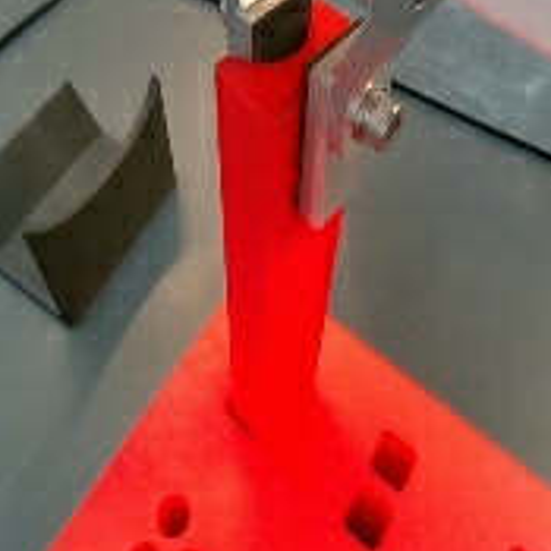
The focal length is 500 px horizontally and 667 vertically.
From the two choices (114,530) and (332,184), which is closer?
(332,184)

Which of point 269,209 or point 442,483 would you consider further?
point 442,483

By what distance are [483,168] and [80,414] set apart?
32.9 cm

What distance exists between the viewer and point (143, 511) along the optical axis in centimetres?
22.7

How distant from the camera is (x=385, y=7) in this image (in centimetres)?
9.9

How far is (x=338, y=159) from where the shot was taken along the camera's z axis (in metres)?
0.126

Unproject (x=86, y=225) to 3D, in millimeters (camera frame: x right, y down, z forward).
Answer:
(-119, -24, 307)

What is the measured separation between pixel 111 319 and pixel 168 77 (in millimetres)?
196

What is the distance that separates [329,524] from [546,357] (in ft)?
0.606

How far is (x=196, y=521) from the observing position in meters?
0.226

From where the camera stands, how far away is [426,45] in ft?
1.387

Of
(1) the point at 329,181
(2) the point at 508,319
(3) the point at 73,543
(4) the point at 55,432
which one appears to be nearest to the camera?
(1) the point at 329,181

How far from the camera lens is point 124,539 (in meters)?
0.221

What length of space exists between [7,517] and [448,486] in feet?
0.777

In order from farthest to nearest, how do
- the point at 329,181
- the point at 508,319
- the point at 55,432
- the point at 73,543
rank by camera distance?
the point at 508,319 → the point at 55,432 → the point at 73,543 → the point at 329,181

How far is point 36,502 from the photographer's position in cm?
27.7

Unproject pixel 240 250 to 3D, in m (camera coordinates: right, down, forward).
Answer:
(-0.011, -0.006, 0.161)

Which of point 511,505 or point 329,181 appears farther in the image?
point 511,505

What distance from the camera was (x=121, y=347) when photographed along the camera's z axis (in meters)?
0.322

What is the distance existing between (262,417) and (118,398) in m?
0.122

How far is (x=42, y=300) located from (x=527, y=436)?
318 mm

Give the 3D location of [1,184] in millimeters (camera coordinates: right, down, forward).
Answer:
(-198, -50, 349)

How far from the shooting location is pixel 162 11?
0.494 m
